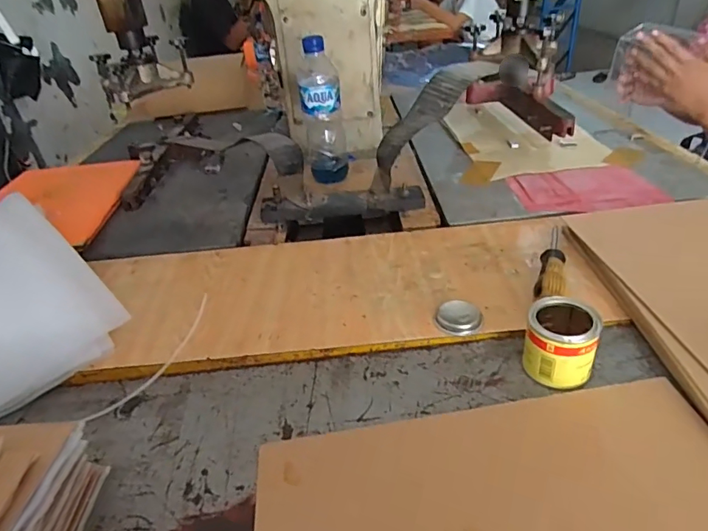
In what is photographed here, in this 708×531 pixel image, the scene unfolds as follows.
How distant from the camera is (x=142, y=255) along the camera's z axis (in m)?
0.663

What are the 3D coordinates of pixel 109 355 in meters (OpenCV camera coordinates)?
(-0.249, 0.091, 0.488)

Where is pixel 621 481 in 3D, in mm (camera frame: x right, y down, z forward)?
(186, 150, 332)

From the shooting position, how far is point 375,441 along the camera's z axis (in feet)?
1.256

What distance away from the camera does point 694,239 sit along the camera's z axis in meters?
0.530

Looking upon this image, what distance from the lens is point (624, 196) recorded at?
67.2 cm

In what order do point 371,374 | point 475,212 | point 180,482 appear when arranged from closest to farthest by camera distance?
point 180,482, point 371,374, point 475,212

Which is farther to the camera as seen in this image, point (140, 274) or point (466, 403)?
point (140, 274)

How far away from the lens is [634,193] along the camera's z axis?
676 mm

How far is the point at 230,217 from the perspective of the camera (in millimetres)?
729

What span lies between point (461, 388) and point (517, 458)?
7.8 cm

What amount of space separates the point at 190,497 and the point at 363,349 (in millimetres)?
197

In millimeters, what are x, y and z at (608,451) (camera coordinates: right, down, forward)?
(187, 136, 351)

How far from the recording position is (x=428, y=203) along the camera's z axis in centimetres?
70.7

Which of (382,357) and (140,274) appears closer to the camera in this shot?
(382,357)

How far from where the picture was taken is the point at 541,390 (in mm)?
407

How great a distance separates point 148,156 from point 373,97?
43.5 cm

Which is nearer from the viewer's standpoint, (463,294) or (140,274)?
(463,294)

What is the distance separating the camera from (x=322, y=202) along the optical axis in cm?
70.5

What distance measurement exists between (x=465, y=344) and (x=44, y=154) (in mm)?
1820

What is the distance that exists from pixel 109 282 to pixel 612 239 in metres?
0.611

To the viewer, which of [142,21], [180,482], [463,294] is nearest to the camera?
[180,482]

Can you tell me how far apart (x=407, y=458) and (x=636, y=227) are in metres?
0.404
